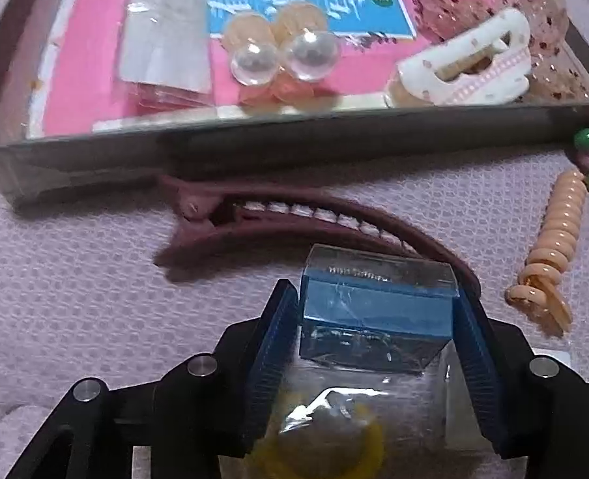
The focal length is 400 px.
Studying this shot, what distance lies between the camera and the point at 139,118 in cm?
14.7

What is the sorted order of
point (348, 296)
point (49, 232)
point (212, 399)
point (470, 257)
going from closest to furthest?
1. point (212, 399)
2. point (348, 296)
3. point (49, 232)
4. point (470, 257)

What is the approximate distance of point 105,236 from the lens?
5.03 inches

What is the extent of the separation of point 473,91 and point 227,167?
0.335 ft

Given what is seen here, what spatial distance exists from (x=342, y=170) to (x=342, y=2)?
0.357 feet

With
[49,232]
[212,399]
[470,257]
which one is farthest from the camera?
[470,257]

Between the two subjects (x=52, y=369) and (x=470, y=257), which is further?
(x=470, y=257)

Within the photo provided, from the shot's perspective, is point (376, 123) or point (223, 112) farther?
point (223, 112)

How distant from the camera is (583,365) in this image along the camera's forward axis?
5.27 inches

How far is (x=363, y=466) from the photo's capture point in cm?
10.7

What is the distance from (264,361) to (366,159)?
9.5 cm

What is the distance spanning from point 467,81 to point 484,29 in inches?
1.10

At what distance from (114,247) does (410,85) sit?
4.89 inches

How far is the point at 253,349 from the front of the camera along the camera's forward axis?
88 mm

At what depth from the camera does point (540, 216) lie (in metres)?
0.156

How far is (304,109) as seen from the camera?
16.0 cm

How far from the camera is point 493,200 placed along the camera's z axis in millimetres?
156

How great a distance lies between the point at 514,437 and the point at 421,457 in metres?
0.067

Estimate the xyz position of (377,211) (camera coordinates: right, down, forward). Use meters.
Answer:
(0.024, -0.008, 0.113)

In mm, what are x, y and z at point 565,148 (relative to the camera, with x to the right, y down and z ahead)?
(145, -47, 177)

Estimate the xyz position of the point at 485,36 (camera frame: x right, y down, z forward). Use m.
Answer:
(0.080, -0.087, 0.142)

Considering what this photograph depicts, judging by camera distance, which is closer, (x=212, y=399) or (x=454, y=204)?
(x=212, y=399)

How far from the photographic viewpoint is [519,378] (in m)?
0.070
